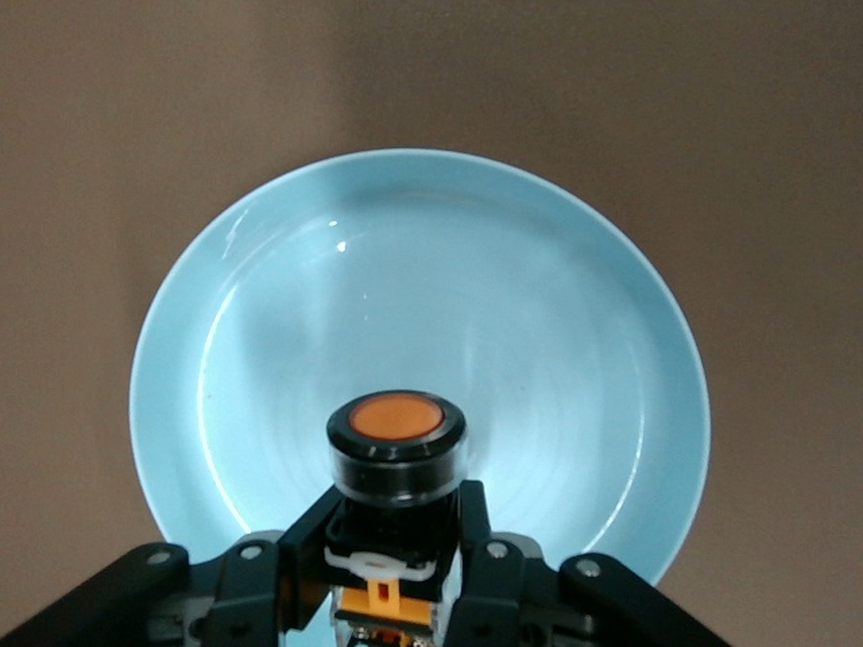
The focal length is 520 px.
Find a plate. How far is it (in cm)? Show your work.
Location: (441, 272)
Edge pixels: (138, 348), (701, 373)
Size in pixels = √((701 − 138)² + (373 − 348)²) = 564 px
Actual size ≈ 17.5 cm
Distance from the camera = focal length × actual size ÷ size in pixels = 520 × 17.5 ÷ 564 = 16.1 cm
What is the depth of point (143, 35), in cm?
16.1
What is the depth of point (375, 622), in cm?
11.8
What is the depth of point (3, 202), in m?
0.177
